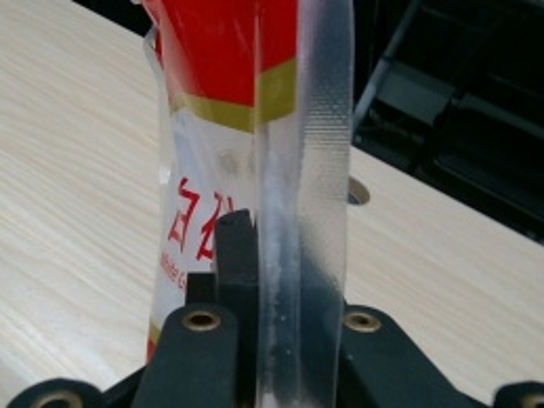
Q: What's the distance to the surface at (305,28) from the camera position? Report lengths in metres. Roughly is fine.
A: roughly 0.07 metres
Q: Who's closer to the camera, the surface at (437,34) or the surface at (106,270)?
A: the surface at (106,270)
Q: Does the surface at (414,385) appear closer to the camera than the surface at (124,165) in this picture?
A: yep
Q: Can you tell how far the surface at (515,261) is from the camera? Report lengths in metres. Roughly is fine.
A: roughly 0.44 metres
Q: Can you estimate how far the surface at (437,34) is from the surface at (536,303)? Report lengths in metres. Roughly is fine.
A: roughly 1.37 metres
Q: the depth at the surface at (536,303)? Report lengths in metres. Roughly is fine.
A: roughly 0.40 metres
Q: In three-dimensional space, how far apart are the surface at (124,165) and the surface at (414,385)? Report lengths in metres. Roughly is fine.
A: roughly 0.34 metres
